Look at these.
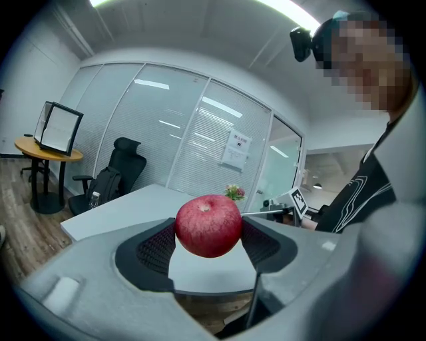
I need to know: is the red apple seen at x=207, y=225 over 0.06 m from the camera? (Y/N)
Y
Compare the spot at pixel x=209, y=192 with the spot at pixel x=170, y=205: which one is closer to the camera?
The spot at pixel x=170, y=205 is the nearer one.
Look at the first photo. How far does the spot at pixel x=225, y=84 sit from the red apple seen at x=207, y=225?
They're about 1.77 m apart.
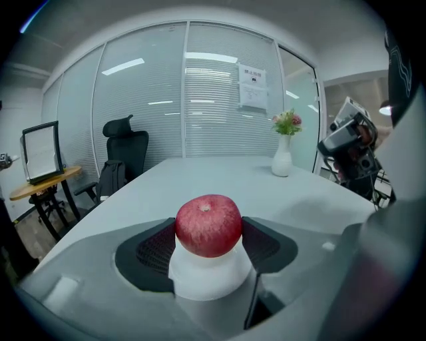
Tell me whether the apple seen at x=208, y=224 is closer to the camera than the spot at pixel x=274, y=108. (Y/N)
Y
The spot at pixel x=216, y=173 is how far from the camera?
Depth: 0.49 m.
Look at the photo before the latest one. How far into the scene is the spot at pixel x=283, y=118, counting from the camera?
That's 1.48 m.
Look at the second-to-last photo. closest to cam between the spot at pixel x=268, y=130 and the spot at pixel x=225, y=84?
It looks like the spot at pixel x=225, y=84 is nearer.
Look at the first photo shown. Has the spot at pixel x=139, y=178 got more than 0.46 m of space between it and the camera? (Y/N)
Y
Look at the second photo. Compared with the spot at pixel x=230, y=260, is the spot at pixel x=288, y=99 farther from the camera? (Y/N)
Y
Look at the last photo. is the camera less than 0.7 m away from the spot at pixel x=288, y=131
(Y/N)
Y
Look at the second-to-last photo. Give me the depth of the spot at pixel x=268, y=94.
That's 1.41 m.
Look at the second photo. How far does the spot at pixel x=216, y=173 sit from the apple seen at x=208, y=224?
About 0.42 m.
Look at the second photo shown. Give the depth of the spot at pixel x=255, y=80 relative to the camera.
The depth is 0.80 m.
